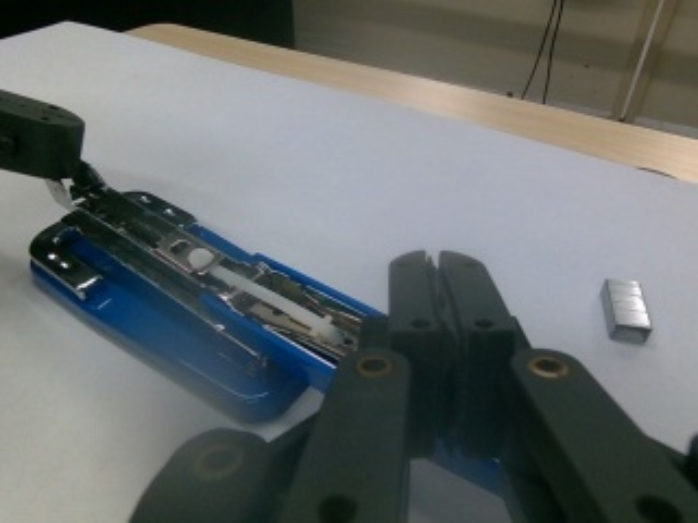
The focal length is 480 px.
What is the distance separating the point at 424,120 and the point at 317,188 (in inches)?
3.76

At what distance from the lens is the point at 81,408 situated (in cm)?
15.8

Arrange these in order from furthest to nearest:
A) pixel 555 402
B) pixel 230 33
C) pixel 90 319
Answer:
1. pixel 230 33
2. pixel 90 319
3. pixel 555 402

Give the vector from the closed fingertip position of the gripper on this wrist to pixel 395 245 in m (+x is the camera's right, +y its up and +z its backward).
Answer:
(0.002, 0.014, -0.097)

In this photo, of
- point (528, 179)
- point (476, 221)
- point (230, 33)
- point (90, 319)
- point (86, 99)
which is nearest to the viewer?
point (90, 319)

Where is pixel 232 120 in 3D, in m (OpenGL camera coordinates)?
(-0.073, 0.090, -0.309)

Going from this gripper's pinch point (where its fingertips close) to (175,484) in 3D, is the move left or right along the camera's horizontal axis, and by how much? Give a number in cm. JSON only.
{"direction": "left", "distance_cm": 3.7}

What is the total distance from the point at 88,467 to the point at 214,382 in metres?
0.041

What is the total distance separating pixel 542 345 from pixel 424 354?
4.13 inches

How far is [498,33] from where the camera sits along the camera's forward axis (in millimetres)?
1228

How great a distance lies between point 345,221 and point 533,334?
3.92 inches

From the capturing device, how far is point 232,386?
0.148m

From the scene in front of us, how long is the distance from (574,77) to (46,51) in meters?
1.207

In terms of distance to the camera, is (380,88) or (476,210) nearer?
(476,210)

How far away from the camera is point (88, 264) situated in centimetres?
18.7

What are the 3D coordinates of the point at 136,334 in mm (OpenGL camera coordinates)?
(-71, -25, -168)

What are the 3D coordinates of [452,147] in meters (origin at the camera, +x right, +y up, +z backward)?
(0.060, 0.066, -0.269)

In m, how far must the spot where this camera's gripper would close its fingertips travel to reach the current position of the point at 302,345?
0.040

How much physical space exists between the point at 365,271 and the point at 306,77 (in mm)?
272

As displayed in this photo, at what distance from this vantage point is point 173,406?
0.512 ft

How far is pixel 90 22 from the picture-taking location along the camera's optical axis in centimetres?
84.8

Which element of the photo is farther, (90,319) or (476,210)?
(476,210)

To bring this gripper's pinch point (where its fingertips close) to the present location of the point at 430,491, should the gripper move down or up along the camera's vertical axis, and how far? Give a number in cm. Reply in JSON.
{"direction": "down", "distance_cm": 5.7}

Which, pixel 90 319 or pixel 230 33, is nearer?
pixel 90 319

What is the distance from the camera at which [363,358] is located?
6.7 centimetres

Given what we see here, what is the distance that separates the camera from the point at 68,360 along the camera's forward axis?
0.173 meters

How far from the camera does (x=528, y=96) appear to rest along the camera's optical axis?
4.214ft
